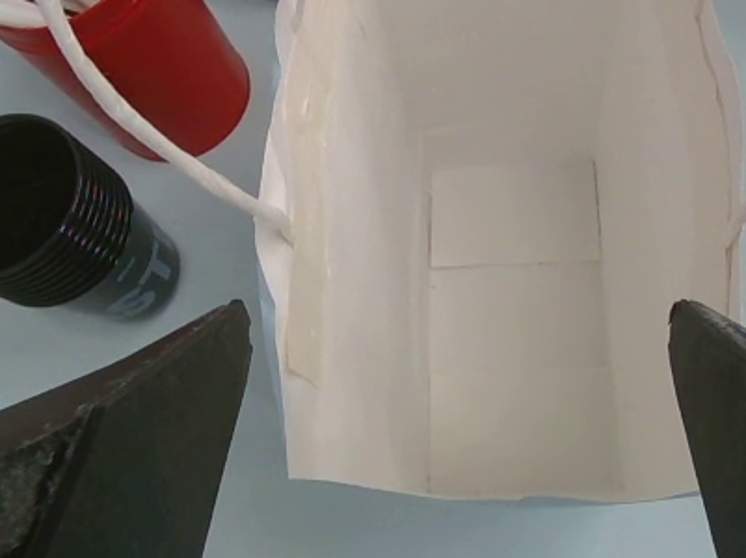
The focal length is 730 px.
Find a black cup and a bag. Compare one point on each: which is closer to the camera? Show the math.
Black cup: pixel (25, 218), depth ~ 40.9 cm
Bag: pixel (505, 149), depth ~ 47.7 cm
Compare the depths: 40.9 < 47.7
Closer: black cup
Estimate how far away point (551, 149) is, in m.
0.474
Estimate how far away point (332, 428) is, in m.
0.234
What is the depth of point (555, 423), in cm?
42.8
